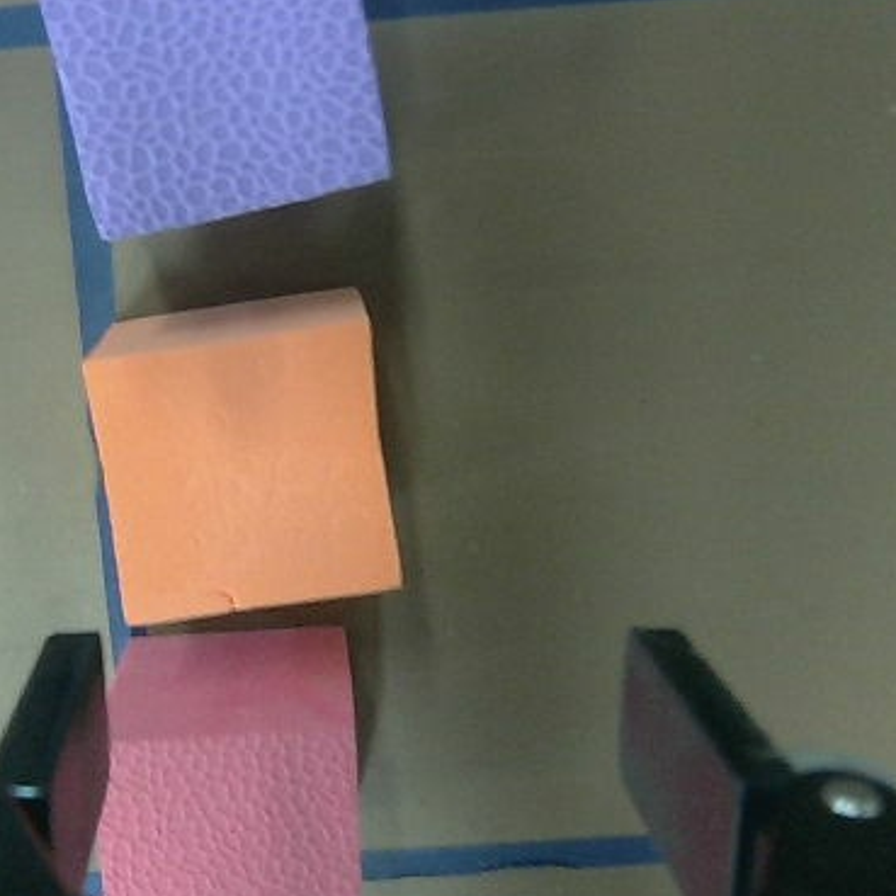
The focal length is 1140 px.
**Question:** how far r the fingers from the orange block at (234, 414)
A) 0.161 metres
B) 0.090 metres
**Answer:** B) 0.090 metres

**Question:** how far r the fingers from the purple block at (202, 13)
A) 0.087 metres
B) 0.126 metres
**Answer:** B) 0.126 metres

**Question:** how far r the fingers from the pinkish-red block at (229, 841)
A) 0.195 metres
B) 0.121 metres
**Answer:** B) 0.121 metres

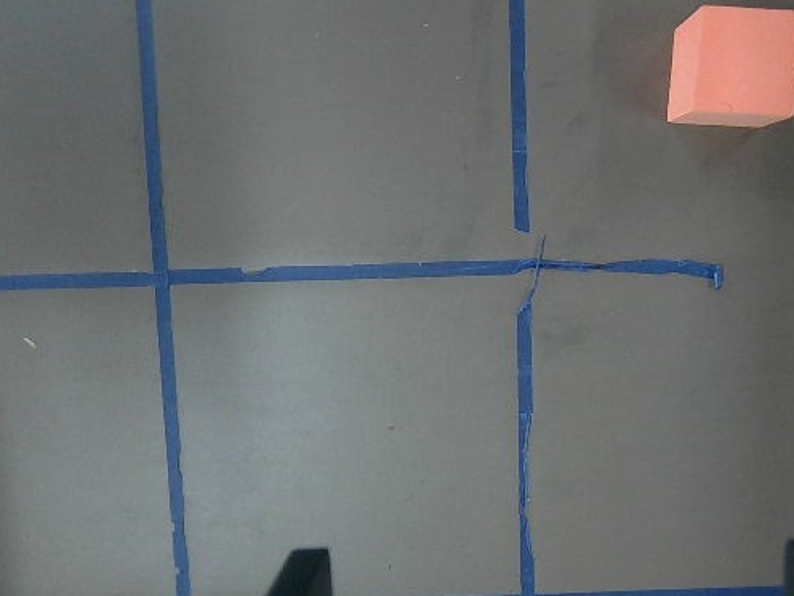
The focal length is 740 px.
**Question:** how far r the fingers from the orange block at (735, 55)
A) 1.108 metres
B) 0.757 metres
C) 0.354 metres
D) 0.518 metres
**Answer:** C) 0.354 metres

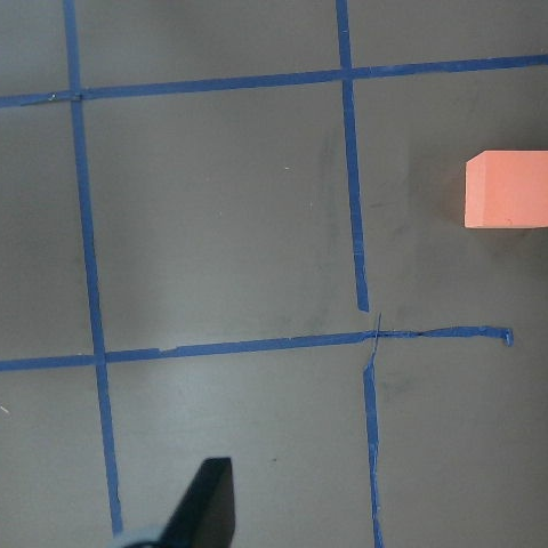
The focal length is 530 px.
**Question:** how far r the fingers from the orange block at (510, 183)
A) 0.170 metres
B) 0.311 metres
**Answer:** B) 0.311 metres

